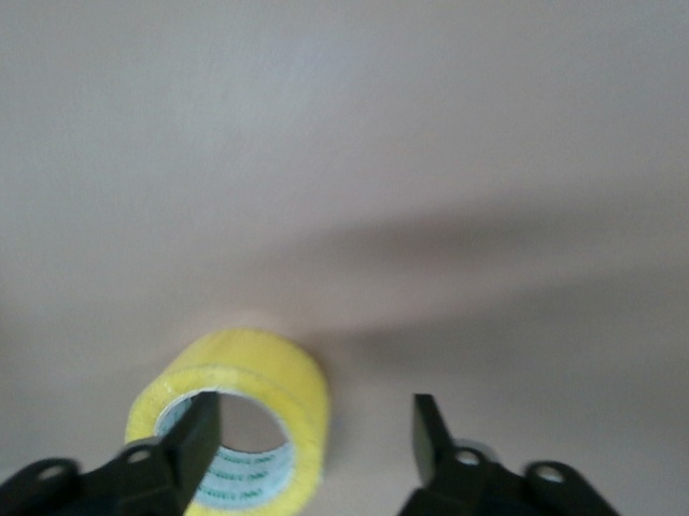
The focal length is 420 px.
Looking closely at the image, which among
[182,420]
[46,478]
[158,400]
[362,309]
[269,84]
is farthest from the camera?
[362,309]

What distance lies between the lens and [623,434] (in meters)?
0.268

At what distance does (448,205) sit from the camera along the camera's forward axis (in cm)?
24.3

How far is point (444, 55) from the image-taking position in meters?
0.225

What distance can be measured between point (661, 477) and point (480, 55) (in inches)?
11.54

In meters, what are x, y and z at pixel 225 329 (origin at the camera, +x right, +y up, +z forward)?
(-0.079, -0.045, 0.269)

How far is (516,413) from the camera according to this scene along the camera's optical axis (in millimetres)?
270

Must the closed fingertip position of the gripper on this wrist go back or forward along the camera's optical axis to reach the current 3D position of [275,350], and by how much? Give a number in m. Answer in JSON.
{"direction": "forward", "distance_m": 0.071}

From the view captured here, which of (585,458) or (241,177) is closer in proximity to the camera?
(241,177)

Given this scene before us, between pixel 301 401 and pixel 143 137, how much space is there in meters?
0.179

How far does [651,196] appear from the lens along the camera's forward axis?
0.769 feet

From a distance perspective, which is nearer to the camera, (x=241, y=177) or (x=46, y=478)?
(x=46, y=478)

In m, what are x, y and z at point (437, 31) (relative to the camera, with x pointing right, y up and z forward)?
(0.049, 0.123, 0.223)

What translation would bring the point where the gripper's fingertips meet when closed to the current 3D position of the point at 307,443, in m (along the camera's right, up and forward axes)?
(-0.008, -0.029, 0.036)

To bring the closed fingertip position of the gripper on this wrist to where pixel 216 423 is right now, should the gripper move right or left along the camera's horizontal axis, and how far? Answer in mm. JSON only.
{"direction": "left", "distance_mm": 37}

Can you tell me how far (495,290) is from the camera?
0.829ft

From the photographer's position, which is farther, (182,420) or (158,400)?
(158,400)

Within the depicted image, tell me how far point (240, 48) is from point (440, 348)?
0.700 feet

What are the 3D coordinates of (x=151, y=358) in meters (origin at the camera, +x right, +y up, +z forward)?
(-0.132, -0.067, 0.279)

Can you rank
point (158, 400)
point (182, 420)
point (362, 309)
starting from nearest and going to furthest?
point (182, 420) → point (158, 400) → point (362, 309)

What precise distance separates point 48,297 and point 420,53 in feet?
0.914

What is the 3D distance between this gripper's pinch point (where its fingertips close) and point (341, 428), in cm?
13.0

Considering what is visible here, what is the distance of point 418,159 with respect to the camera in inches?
9.39

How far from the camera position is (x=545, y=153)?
0.765ft

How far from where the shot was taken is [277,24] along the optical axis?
227 mm

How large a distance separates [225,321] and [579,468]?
25.4cm

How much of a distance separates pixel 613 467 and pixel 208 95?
1.142ft
